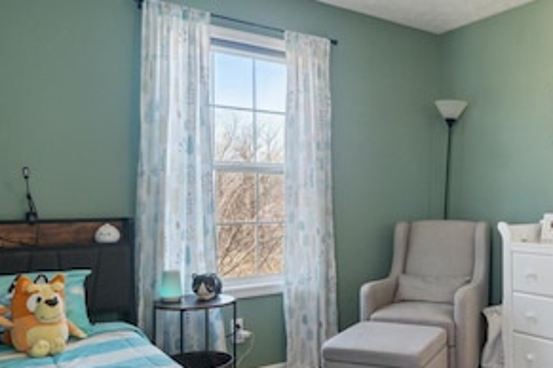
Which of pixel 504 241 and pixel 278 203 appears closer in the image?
pixel 504 241

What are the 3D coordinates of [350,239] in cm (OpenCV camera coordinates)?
(57, 42, 372)

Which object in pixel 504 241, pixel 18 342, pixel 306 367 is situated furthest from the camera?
pixel 306 367

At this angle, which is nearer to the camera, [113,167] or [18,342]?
[18,342]

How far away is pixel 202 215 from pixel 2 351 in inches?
46.6

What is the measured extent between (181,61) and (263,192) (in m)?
0.97

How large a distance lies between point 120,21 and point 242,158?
1.02 metres

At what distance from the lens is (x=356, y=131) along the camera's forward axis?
377cm

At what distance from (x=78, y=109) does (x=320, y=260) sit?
1.66m

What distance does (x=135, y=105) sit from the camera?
3168 millimetres

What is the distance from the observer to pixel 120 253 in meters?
2.96

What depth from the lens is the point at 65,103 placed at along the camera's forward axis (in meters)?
3.04

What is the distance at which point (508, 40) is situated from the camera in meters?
3.49

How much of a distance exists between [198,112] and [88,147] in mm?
596

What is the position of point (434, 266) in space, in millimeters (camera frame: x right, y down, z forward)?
(1131, 593, 3433)

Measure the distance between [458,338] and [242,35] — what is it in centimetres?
235

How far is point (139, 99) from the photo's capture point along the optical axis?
10.3 feet

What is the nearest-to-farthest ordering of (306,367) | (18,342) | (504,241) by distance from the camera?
(18,342), (504,241), (306,367)

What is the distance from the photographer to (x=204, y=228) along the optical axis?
321cm

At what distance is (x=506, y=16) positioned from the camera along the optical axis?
350 cm

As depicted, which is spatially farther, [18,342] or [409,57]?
[409,57]

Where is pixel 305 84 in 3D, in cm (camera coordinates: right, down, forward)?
(23, -68, 356)

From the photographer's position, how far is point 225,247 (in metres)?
3.48
